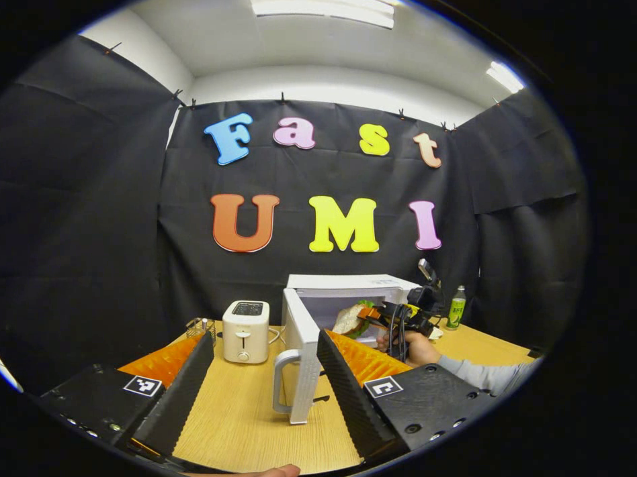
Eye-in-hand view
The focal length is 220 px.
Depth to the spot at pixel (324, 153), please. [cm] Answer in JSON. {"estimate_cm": 101.0}
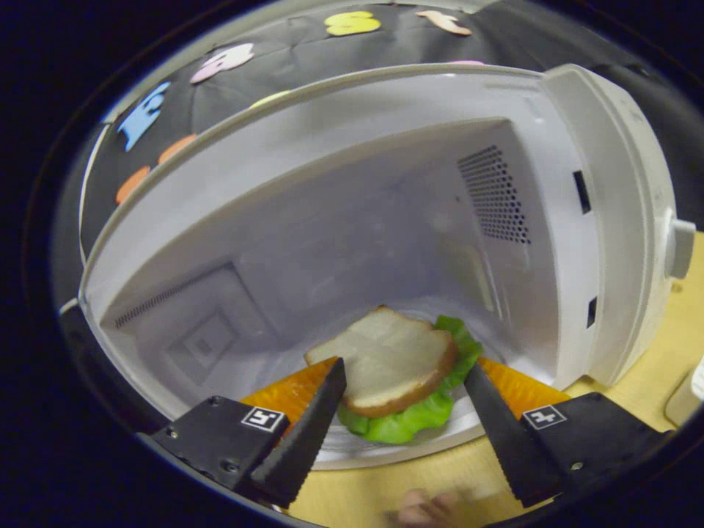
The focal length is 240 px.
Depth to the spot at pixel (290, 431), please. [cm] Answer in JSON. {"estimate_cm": 6.5}
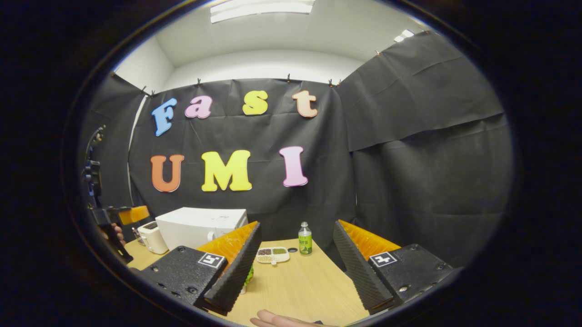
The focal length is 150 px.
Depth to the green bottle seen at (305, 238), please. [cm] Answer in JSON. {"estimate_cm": 58.9}
